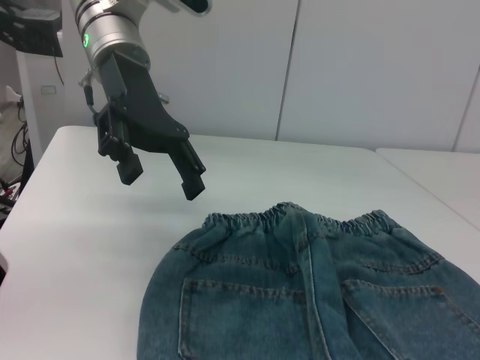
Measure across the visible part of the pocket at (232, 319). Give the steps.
Real size ≈ 10.5 cm
Edges: (180, 319), (306, 319)
Apparent size = 306 − 180 = 126 px
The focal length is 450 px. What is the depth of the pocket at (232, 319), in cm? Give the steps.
Distance = focal length × real size / apparent size = 450 × 10.5 / 126 = 37.5 cm
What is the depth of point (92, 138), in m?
0.762
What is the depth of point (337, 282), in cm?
40.7
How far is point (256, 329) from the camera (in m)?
0.363
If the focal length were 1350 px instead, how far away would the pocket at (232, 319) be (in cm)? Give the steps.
Distance = focal length × real size / apparent size = 1350 × 10.5 / 126 = 112.5 cm
